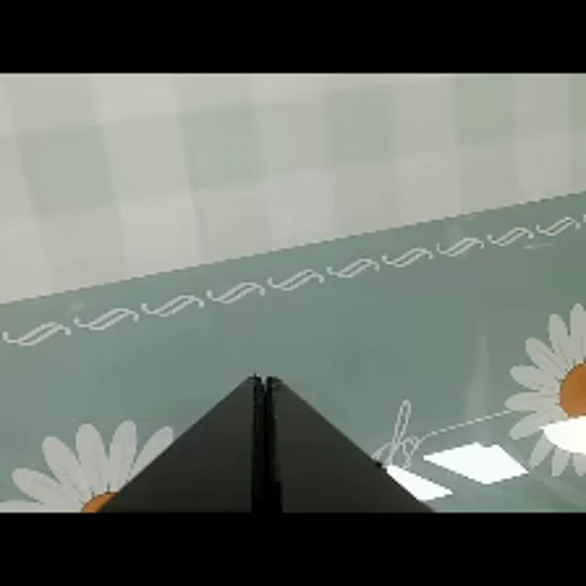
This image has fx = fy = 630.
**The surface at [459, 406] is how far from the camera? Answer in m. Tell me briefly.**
About 0.398 m.

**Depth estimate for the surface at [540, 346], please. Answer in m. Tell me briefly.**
The depth is 0.406 m.

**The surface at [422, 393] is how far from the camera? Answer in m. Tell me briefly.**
Approximately 0.389 m.

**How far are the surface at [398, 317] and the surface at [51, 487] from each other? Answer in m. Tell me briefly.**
It's about 0.216 m.

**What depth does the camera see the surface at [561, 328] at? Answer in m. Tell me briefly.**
Depth: 0.408 m.

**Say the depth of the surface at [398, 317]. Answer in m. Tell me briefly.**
About 0.374 m.

